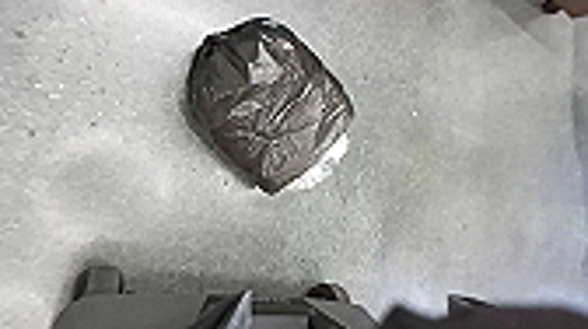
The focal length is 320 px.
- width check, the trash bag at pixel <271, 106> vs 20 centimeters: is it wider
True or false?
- True.
